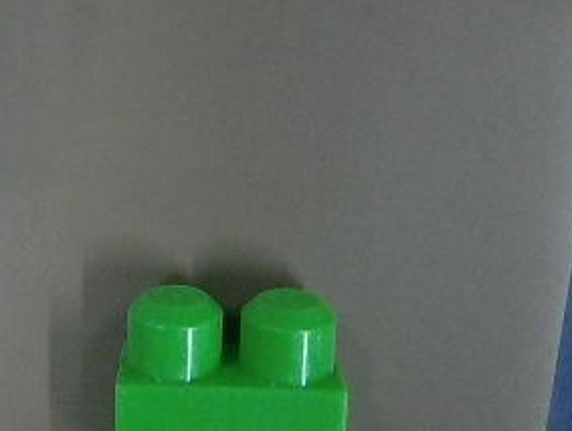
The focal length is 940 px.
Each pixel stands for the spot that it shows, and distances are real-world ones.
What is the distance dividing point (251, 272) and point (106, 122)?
6.2cm

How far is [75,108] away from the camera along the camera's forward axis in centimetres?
26.1

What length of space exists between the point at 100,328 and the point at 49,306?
0.054ft

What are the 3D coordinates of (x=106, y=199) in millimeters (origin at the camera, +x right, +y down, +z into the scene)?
(-52, -5, 269)

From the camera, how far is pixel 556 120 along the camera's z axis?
0.274 metres

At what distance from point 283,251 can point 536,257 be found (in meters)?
0.074

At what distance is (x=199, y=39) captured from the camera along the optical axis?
0.258 metres

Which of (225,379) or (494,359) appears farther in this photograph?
(494,359)

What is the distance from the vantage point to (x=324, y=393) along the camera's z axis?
0.256 metres

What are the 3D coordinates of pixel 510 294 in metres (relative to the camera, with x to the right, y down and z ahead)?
(0.066, 0.023, 0.288)

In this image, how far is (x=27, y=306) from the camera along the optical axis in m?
0.276

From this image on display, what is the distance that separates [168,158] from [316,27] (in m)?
0.056

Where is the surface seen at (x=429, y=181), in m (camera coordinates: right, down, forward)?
(0.041, -0.010, 0.276)

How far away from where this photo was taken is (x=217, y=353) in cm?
26.2

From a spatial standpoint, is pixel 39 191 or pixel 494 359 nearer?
pixel 39 191

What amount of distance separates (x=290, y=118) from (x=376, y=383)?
0.086 meters

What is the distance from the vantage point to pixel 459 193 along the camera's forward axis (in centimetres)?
27.8

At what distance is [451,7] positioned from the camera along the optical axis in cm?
26.2

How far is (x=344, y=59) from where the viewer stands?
0.865 feet

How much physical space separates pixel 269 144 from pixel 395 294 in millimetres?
59
